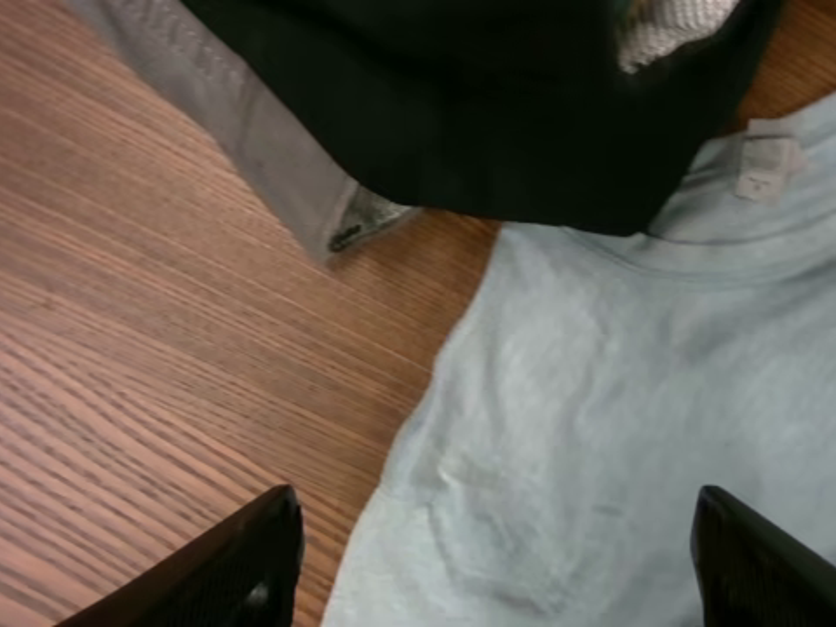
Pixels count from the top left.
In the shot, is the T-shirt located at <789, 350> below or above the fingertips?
In the shot, the T-shirt located at <789, 350> is above the fingertips.

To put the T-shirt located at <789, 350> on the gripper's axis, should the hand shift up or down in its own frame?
The gripper should go down.

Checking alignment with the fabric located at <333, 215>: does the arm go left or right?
Pretty sure it's left.

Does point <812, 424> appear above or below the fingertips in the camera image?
In the camera image, point <812, 424> is above the fingertips.

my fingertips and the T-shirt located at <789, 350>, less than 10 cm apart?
no

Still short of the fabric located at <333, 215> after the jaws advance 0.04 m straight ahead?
yes

